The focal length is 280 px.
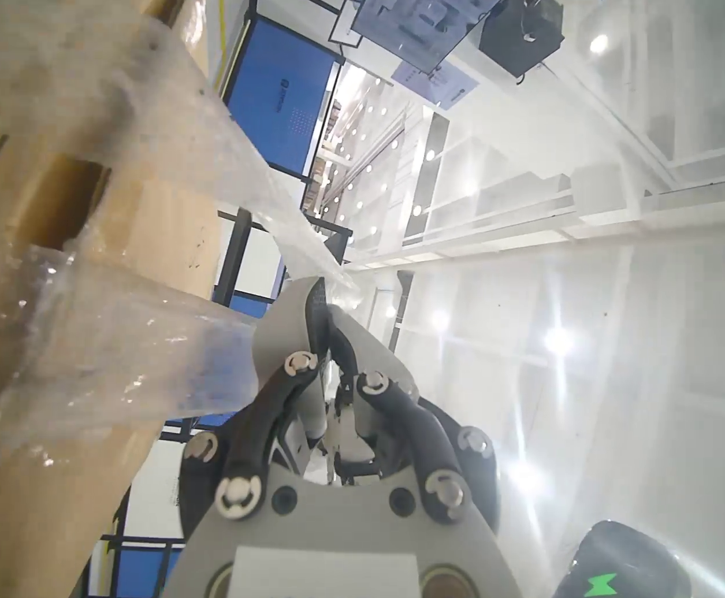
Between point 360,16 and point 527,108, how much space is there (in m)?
2.352

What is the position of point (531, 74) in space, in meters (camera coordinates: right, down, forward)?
(2.075, -2.750, 3.353)

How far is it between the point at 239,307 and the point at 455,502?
3181 mm

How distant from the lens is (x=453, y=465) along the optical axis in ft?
0.211

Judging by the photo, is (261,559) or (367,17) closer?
(261,559)

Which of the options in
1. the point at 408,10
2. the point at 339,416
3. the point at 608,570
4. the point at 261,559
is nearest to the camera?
the point at 261,559

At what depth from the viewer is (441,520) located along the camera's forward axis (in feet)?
0.190

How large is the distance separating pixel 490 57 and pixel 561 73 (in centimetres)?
107.7

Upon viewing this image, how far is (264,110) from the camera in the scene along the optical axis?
2.909 meters

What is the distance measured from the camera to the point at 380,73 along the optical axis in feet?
10.621

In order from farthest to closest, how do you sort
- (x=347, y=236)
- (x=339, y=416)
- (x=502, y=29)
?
(x=502, y=29), (x=347, y=236), (x=339, y=416)

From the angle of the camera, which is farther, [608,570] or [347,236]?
[347,236]

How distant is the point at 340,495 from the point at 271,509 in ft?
0.051

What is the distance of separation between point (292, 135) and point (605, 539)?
363.1 cm

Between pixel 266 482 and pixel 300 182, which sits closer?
pixel 266 482

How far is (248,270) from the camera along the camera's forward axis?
2.970m

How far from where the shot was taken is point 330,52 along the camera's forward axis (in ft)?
10.242

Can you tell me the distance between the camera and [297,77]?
9.858 ft

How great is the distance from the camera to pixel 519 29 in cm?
272.2

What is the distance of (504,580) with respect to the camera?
0.052 m

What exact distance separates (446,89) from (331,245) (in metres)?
3.466

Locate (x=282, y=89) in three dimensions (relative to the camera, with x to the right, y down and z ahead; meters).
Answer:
(-0.880, -2.314, 2.957)

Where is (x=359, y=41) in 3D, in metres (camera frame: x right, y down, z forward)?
(-0.022, -2.475, 2.590)
